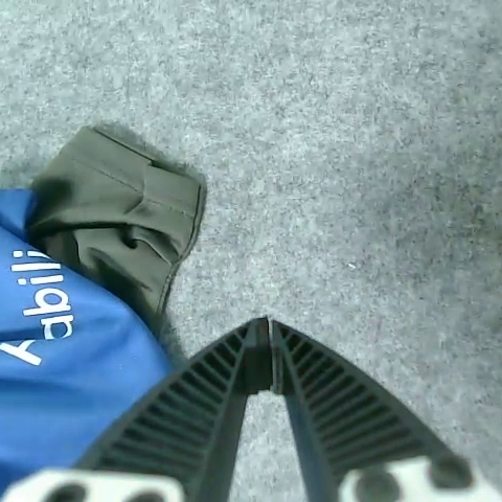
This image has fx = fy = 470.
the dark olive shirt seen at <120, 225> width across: 3.3 inches.
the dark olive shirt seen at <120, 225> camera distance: 8.7 inches.
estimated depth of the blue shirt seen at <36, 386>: 7.8 inches.
